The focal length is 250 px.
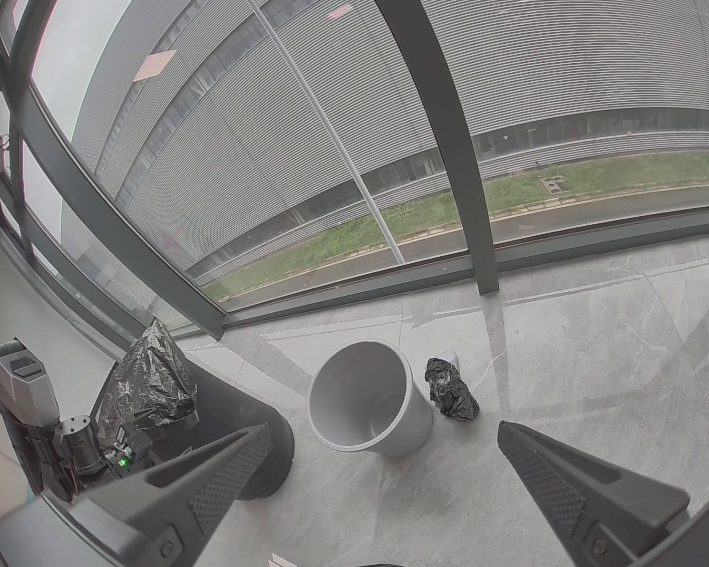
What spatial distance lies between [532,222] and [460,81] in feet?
1.54

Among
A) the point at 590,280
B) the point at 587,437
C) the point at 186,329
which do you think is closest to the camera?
the point at 587,437

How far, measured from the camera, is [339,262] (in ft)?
3.18

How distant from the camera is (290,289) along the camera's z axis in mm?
1156

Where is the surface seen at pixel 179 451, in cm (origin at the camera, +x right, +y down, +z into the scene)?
(-37.4, 33.6, 38.8)

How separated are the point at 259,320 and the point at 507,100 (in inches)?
53.22

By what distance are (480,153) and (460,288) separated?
412 mm

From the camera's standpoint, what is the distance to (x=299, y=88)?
1.760 ft

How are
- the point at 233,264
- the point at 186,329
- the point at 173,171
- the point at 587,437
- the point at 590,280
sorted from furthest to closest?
the point at 186,329 > the point at 233,264 > the point at 173,171 > the point at 590,280 > the point at 587,437

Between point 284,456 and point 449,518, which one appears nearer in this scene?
point 449,518

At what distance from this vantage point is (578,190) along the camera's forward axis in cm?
53.8

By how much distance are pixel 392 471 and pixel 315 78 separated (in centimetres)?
97.3

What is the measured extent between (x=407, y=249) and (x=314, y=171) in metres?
0.40

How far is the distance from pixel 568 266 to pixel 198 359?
6.338ft

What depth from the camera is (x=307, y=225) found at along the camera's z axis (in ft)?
2.83

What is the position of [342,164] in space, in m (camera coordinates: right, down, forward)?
(-0.038, -0.335, 0.670)

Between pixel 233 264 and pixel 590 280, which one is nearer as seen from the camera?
pixel 590 280

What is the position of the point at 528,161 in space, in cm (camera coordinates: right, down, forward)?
(45.8, -34.0, 54.0)

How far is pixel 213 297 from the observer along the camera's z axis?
137.3 centimetres

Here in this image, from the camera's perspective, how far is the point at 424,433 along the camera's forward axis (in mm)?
479

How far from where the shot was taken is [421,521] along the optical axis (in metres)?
0.38

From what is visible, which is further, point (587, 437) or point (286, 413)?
point (286, 413)

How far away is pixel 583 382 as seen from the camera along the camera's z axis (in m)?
0.39
